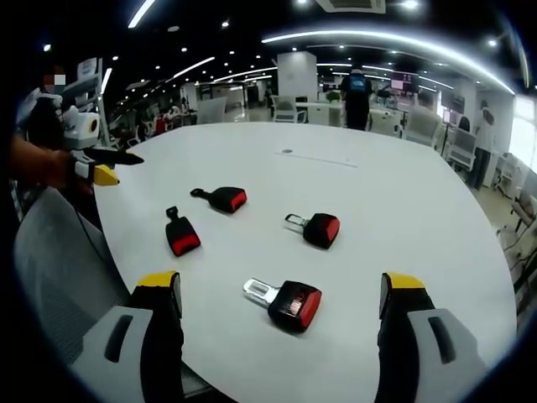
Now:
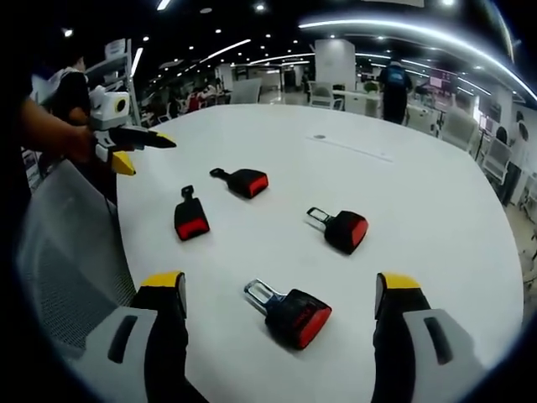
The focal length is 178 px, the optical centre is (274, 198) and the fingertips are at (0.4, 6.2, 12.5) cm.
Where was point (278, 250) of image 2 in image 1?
[266, 253]
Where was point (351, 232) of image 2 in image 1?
[326, 229]
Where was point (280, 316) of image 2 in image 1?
[279, 305]
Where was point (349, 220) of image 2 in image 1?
[323, 220]
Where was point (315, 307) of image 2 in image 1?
[307, 292]
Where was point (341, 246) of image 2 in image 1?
[318, 243]
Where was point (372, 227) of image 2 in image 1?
[343, 225]
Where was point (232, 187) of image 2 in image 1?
[214, 204]
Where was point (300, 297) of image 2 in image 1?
[293, 286]
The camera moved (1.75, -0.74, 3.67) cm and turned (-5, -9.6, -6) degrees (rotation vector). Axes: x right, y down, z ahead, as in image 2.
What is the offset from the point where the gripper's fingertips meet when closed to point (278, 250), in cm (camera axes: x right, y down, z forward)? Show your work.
Match in image 1: (266, 253)
Lens distortion: too large to triangulate
Depth by eye ~ 22.1 cm
Right of the camera ~ 0.6 cm
Down from the camera ~ 6.6 cm
Offset = (right, down, depth) - fingertips = (0.6, 6.6, 22.1) - (0.4, 6.2, 12.5) = (0.2, 0.4, 9.6) cm
Between the fingers? no
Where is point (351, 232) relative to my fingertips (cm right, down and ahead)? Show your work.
Match in image 1: (326, 229)
Lens distortion: too large to triangulate
Depth by eye ~ 20.0 cm
Right of the camera ~ 9.5 cm
Down from the camera ~ 4.0 cm
Offset = (right, down, depth) - fingertips = (9.5, 4.0, 20.0) - (0.4, 6.2, 12.5) = (9.1, -2.2, 7.5) cm
Between the fingers? no
